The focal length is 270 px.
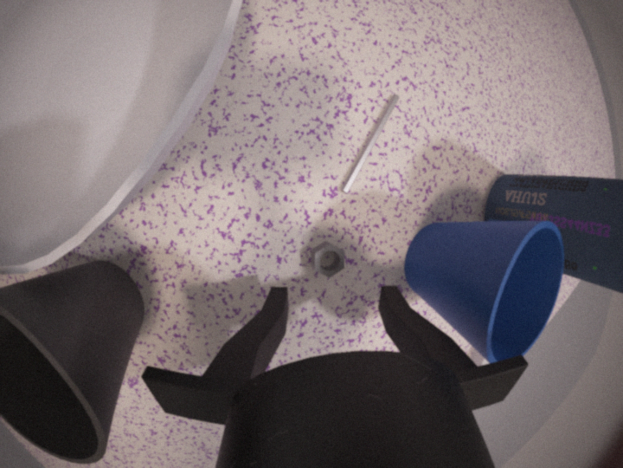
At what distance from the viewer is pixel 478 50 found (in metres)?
0.152

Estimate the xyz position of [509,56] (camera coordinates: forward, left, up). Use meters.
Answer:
(0.163, -0.187, 0.167)

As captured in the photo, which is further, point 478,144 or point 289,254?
point 478,144

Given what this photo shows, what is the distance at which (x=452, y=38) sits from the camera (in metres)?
0.145

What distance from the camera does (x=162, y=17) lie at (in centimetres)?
9.2

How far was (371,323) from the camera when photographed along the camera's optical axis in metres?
0.161

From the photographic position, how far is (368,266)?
0.153 metres

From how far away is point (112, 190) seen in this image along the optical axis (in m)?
0.089

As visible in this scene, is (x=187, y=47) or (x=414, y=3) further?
(x=414, y=3)

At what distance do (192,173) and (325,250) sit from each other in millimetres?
78

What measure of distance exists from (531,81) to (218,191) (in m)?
0.308

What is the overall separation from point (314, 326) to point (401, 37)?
19.3cm

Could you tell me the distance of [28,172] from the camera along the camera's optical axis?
0.082 meters

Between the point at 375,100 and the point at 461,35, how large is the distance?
0.114m

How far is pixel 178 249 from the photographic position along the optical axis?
12.5 centimetres

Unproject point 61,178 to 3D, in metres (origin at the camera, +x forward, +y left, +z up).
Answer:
(0.091, 0.127, 0.028)
